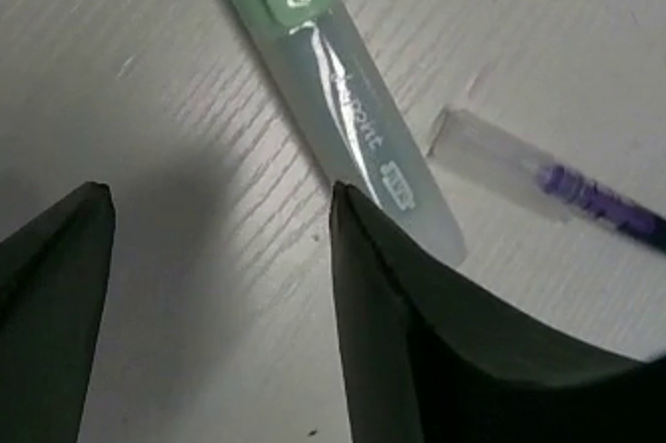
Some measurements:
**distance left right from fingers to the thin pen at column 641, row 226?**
Looks like 11.4cm right.

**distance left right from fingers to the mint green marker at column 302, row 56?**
Looks like 1.8cm right.

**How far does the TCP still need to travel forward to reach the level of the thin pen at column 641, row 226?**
Estimated 3.2cm.

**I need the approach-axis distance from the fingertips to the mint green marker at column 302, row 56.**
Looks like 4.6cm.

